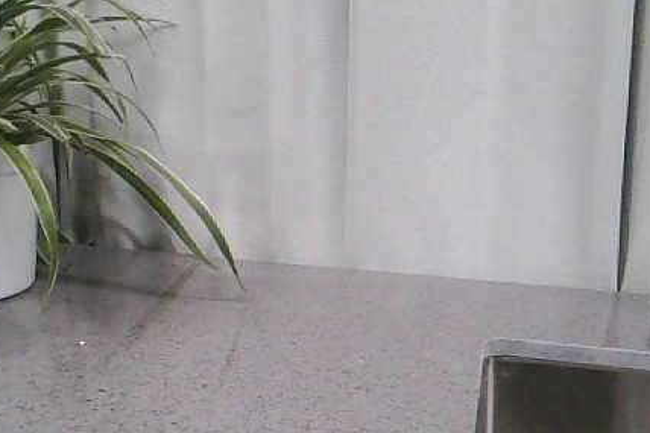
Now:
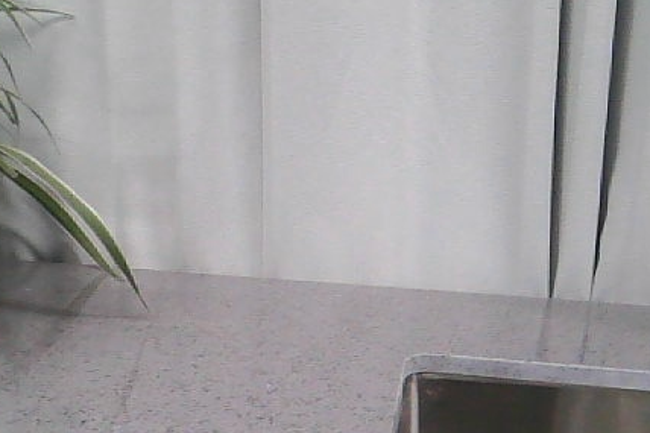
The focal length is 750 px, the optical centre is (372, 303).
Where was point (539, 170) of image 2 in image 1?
[611, 168]
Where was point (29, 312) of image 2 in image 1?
[138, 294]
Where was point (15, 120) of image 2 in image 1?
[124, 120]
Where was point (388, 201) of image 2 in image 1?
[463, 196]
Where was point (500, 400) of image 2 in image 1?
[571, 383]
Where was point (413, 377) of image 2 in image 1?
[490, 359]
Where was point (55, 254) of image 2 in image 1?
[153, 243]
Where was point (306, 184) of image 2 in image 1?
[386, 180]
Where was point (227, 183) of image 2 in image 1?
[313, 178]
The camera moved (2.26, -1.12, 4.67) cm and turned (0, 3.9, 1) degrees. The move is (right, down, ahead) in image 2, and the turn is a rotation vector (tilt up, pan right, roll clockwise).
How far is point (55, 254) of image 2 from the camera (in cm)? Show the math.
Match in image 1: (153, 243)
Lens distortion: small
With the camera's turn undone = (153, 243) rotated by (0, -3.9, -1) degrees = (95, 246)
Parallax in x = 95 - 55 = 40 px
Pixels from centre = 95 - 372 = -277 px
Depth = (focal length × move right - pixels from centre × move ahead) / parallax = (750 × 2.26 - (-277) × 4.67) / 40 = (1695 - (-1293.59)) / 40 = 2988.59 / 40 = 74.7 cm
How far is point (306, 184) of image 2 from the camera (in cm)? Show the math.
Match in image 1: (386, 180)
Lens distortion: small
With the camera's turn undone = (386, 180) rotated by (0, -3.9, -1) degrees = (333, 180)
Parallax in x = 333 - 306 = 27 px
Pixels from centre = 333 - 372 = -39 px
Depth = (focal length × move right - pixels from centre × move ahead) / parallax = (750 × 2.26 - (-39) × 4.67) / 27 = (1695 - (-182.13)) / 27 = 1877.13 / 27 = 69.5 cm
